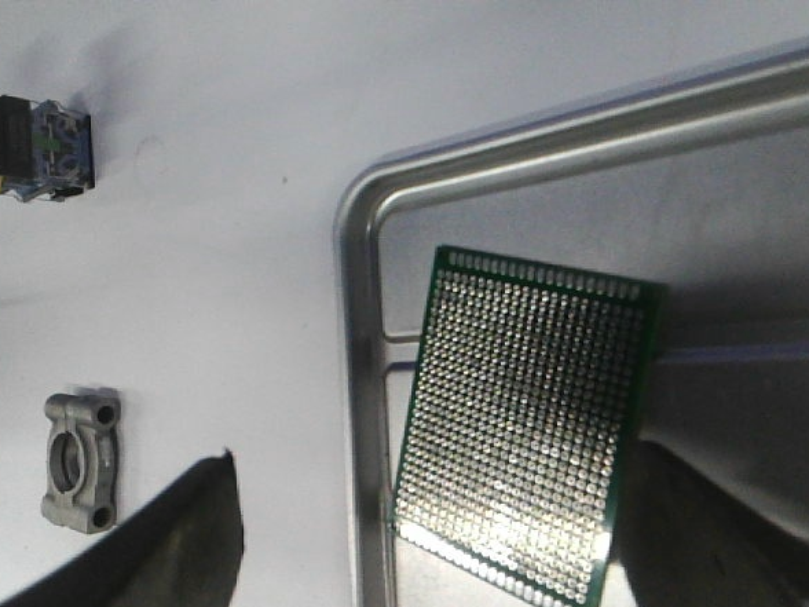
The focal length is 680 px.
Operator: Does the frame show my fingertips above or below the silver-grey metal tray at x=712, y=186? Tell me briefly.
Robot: The fingertips appear below the silver-grey metal tray at x=712, y=186 in the frame.
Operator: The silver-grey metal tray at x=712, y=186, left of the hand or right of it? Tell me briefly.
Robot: It's right for the silver-grey metal tray.
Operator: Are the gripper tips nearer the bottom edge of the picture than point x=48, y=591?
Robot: No.
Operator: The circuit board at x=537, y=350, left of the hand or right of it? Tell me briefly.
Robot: It's right for the circuit board at x=537, y=350.
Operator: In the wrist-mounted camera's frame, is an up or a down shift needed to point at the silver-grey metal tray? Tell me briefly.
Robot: Up, as the camera sees it.
